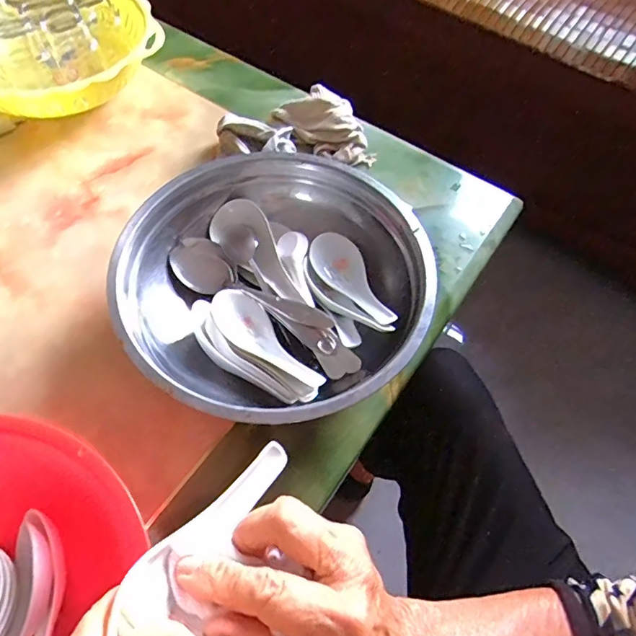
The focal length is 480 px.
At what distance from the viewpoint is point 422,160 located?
572 millimetres

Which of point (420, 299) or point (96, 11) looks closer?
point (420, 299)

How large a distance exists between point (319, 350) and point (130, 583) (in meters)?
0.228

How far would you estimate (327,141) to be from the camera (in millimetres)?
548

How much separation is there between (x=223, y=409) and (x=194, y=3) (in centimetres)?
129.0

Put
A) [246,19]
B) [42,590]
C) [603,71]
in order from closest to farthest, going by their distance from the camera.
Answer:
[42,590] → [603,71] → [246,19]

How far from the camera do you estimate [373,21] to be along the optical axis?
1.049m

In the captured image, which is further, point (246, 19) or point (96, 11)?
point (246, 19)

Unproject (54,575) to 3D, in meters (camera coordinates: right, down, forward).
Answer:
(-0.174, 0.170, 0.320)

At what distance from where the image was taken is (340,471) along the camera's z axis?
394 mm

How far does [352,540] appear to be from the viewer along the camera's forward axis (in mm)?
254

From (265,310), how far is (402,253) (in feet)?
0.437

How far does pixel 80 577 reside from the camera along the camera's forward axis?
0.327 meters

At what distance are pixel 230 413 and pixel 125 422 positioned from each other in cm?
11.2

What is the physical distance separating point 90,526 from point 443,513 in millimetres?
330

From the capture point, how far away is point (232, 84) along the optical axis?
627 millimetres

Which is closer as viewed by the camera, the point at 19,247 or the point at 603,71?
the point at 19,247

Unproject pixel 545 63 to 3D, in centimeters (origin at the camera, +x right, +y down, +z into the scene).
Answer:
(39.8, -44.6, 84.8)

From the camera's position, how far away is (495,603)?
0.297 metres

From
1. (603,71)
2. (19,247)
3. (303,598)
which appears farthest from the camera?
(603,71)

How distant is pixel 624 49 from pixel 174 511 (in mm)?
910

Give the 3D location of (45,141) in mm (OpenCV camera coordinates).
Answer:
(-317, -205, 564)

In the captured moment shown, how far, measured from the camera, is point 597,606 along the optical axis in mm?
295
